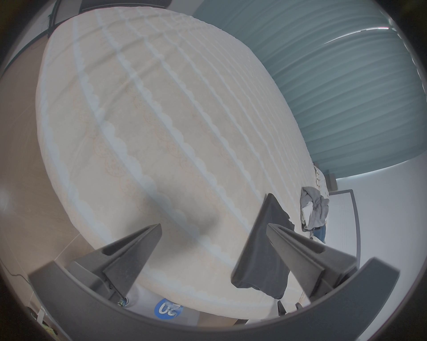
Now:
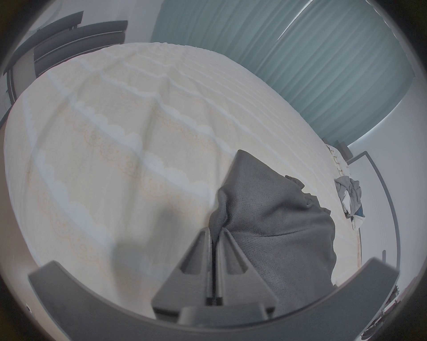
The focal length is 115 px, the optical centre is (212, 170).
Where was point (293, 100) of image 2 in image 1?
[298, 114]
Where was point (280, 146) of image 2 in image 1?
[230, 101]
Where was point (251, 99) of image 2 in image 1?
[231, 71]
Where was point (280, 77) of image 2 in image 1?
[293, 88]
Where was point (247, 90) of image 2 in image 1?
[235, 67]
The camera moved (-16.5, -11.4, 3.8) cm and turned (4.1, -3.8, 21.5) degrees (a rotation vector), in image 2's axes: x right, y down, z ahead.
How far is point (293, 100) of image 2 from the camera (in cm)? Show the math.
Match in image 1: (298, 114)
Lens distortion: too large to triangulate
Depth by eye ≈ 109.4 cm
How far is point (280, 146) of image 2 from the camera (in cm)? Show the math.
Match in image 1: (230, 101)
Lens distortion: too large to triangulate
Depth by eye ≈ 24.8 cm
